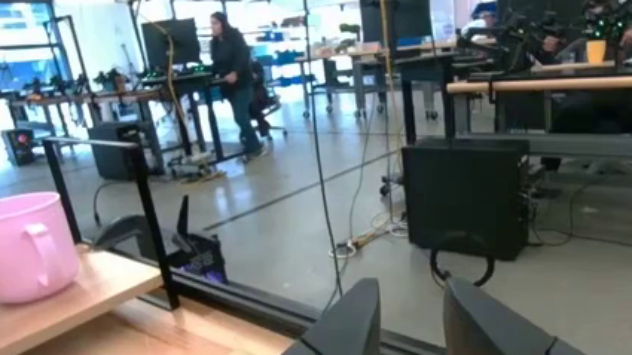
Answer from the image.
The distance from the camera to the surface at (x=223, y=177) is 453 cm.
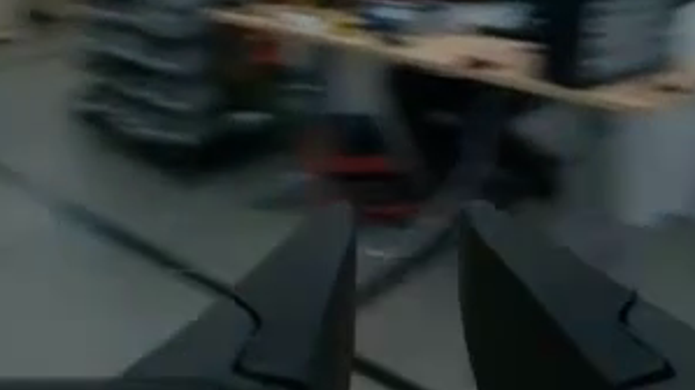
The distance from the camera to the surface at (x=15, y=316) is 249 cm.
